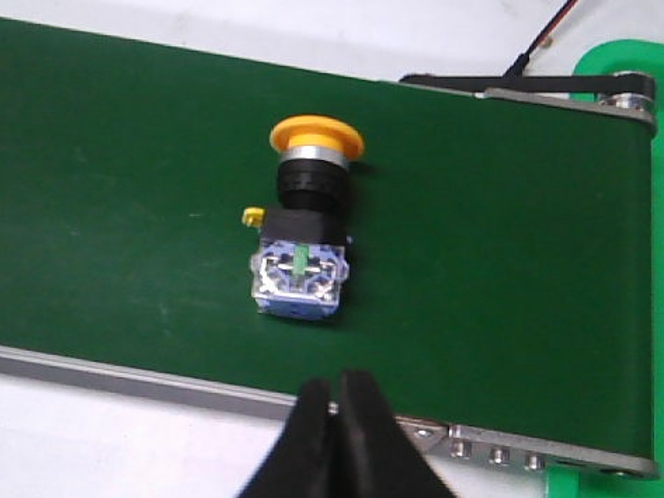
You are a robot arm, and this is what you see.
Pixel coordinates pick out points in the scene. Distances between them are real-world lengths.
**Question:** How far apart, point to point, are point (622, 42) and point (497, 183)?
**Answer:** 14.4 centimeters

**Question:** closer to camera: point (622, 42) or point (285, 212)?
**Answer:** Point (285, 212)

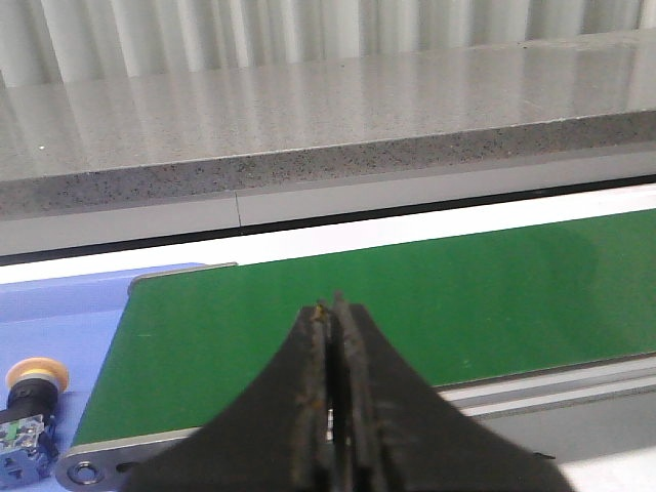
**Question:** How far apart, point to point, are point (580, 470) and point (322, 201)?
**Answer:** 35.8 centimeters

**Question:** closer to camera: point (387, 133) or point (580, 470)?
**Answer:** Point (580, 470)

